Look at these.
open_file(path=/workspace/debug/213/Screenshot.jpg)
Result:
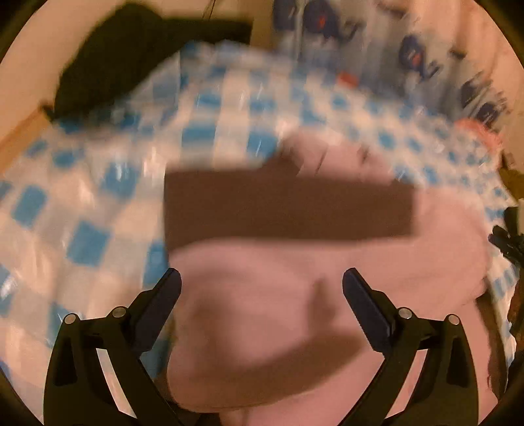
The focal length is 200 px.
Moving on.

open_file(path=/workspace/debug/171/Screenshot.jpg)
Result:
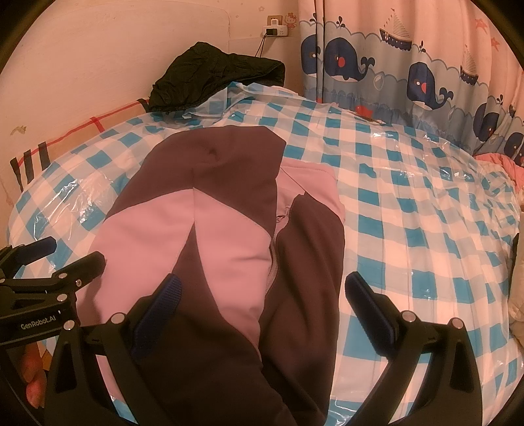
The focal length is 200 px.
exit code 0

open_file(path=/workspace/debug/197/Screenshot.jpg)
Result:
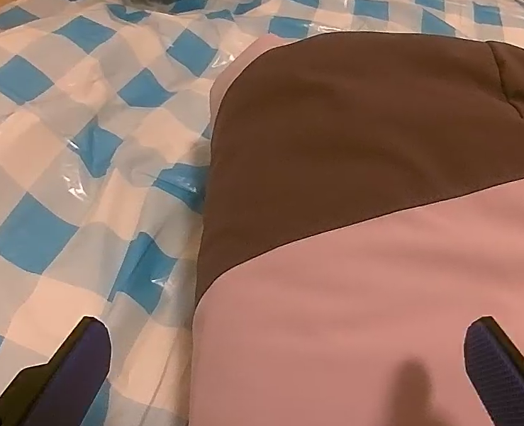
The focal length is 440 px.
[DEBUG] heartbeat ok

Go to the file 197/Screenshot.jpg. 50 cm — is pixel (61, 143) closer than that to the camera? Yes.
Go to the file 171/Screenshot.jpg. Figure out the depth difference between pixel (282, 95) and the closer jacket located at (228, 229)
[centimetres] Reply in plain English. Roughly 51.8 cm.
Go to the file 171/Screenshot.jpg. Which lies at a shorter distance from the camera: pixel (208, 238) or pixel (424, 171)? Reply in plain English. The closer one is pixel (208, 238).
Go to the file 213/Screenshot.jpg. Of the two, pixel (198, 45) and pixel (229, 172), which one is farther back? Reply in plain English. Pixel (198, 45) is more distant.
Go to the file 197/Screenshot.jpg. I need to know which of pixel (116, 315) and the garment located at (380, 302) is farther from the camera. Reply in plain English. Pixel (116, 315).
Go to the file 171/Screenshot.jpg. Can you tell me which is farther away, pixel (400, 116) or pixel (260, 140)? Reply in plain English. pixel (400, 116)
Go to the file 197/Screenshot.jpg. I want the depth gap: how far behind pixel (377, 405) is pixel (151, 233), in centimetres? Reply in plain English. Pixel (151, 233) sits 19.8 cm further back.
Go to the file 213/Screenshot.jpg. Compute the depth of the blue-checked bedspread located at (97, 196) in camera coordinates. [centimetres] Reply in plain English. Somewhere near 21.8 cm.
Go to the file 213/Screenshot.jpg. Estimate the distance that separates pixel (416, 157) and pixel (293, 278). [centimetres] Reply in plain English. Around 48.6 cm.
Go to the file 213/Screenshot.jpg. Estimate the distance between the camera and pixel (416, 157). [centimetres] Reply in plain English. Approximately 39.9 cm.
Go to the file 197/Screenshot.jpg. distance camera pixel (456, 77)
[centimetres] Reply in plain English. It's 21.2 cm away.
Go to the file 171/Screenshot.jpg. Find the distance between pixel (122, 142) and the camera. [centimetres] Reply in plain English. Its depth is about 42.7 cm.
